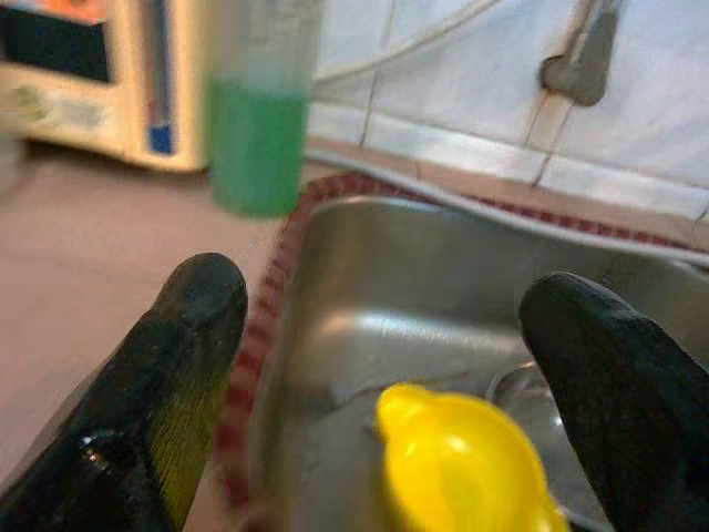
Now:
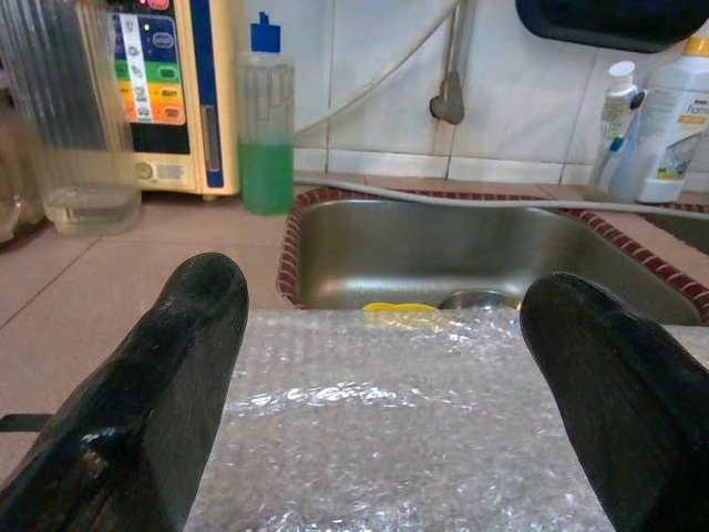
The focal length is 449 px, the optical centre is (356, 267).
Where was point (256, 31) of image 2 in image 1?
out of view
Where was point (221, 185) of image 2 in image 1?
[171, 152]
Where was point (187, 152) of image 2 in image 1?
[108, 80]
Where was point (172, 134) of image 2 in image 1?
[78, 41]
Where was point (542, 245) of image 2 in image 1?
[667, 316]
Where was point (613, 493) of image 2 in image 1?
on the gripper
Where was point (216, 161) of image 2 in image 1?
[165, 106]
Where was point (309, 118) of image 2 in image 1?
[347, 57]
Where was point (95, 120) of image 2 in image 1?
out of view
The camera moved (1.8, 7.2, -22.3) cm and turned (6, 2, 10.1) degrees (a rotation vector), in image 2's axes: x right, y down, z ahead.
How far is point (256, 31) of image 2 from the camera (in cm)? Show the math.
Same point in image 1: out of view, so can't triangulate
Depth ≈ 44.7 cm
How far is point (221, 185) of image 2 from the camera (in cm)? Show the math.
Same point in image 1: (171, 152)
Lens distortion: small
Without the rotation = (171, 152) rotated by (-6, -2, -10.1) degrees = (143, 235)
Disparity in x = 143 - 221 = -78 px
Pixels from centre = 143 - 356 = -213 px
Depth = (focal length × move right - pixels from centre × move ahead) / disparity = (449 × 1.8 - (-213) × (-22.3)) / (-78) = (808.2 - 4749.9) / (-78) = -3941.7 / (-78) = 50.5 cm
